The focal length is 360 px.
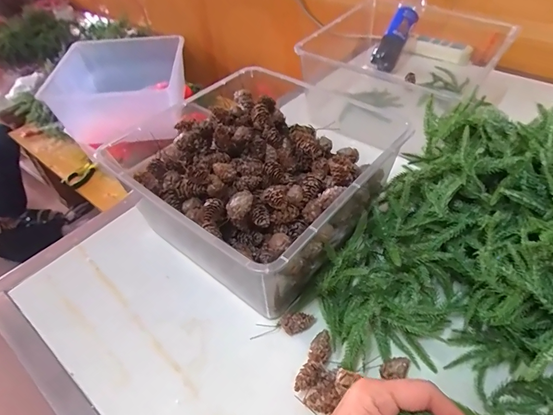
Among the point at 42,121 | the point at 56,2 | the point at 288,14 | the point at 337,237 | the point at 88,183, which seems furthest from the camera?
the point at 56,2

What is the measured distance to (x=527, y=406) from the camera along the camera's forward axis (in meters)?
0.353

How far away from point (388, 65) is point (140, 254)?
0.683 meters

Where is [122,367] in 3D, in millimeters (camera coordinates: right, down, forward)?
(-171, 178, 400)

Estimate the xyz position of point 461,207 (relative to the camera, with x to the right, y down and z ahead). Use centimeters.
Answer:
(21.8, 0.0, 42.5)

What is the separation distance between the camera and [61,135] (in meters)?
1.099

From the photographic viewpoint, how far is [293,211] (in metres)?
0.434

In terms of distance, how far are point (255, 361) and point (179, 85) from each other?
0.791 metres

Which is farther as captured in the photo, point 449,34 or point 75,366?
point 449,34

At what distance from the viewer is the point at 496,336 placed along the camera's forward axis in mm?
391

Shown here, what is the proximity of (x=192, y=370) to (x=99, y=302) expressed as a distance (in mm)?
163

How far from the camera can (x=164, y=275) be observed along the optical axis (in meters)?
0.495

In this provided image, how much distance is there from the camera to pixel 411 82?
79.0 cm

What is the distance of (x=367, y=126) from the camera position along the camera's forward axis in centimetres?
71.8

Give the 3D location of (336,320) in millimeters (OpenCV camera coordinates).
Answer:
(66, 126, 399)

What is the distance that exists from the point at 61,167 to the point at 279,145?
0.844m

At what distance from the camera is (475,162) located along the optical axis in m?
0.404

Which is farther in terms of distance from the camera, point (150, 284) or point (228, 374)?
point (150, 284)

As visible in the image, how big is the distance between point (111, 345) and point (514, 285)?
0.441m

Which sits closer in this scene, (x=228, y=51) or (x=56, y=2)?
(x=228, y=51)

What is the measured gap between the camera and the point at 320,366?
371 millimetres

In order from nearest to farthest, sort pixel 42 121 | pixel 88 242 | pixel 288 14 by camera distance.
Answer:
pixel 88 242 → pixel 42 121 → pixel 288 14

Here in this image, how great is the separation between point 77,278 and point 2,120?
1.087 m
